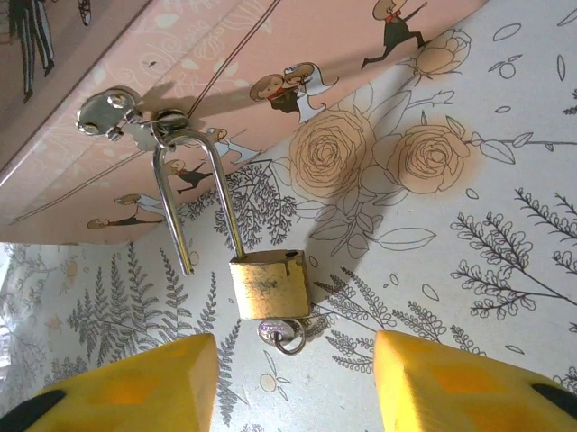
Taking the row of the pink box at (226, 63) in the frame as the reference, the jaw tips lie below it.
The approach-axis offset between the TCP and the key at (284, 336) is 1.7 inches.
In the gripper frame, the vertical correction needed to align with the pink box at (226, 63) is 2.7 inches up.
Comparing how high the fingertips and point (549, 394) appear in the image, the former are higher.
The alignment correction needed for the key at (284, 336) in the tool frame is 0.1 inches to the left and 1.5 inches down.
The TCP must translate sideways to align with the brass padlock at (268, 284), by 0.4 inches to the left.
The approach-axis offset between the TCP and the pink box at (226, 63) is 1.9 inches.
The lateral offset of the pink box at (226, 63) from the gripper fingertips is 0.8 inches to the left.
